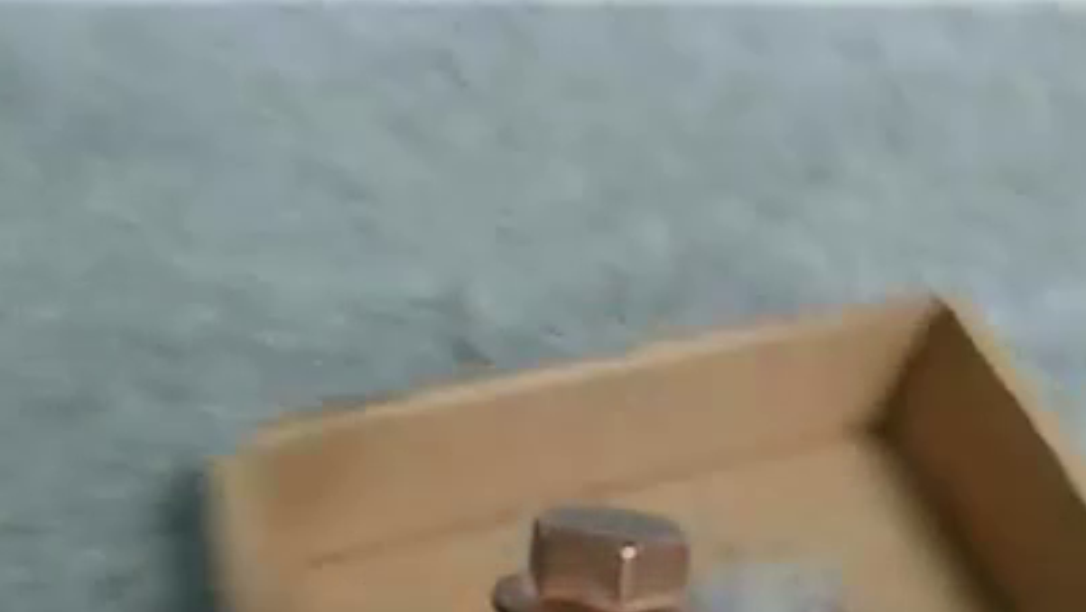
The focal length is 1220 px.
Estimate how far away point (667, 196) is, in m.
0.34
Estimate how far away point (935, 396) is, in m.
0.26
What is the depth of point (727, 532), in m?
0.26
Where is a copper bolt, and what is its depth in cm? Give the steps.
Pixel: (605, 583)
Edges: (529, 564), (684, 590)
Size in the image = sqrt((684 - 529)^2 + (590 - 564)^2) = 157 px
Actual size ≈ 1.6 cm
Distance from the camera = focal length * actual size / size in the image = 1220 * 1.6 / 157 = 12.4 cm
